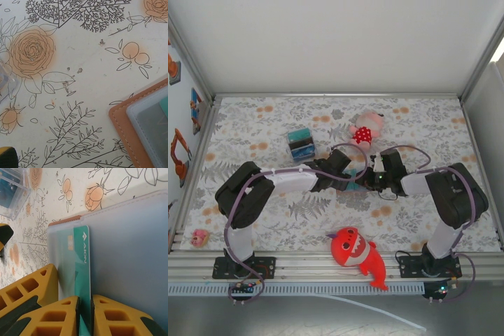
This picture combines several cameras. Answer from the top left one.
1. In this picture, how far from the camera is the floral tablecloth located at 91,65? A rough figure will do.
around 0.13 m
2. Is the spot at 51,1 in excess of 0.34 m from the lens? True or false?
false
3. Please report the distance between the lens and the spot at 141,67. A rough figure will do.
around 0.12 m
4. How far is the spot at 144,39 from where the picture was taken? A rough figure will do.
around 0.12 m
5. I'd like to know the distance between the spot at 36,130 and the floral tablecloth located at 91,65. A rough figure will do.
around 0.06 m
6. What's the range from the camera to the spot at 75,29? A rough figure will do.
around 0.13 m
